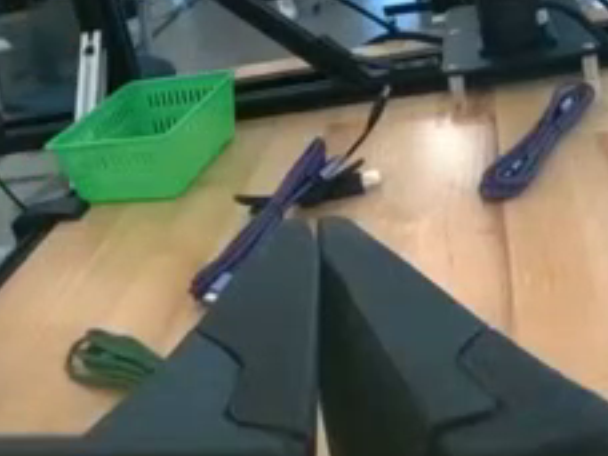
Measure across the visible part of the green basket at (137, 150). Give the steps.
Physical span ≈ 15.4 cm
Edges: (52, 150), (232, 131)
Span in pixels = sqrt((232 - 52)^2 + (150 - 131)^2) = 181 px
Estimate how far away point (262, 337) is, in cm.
7.2
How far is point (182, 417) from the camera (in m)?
0.059
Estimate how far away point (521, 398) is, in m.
0.063
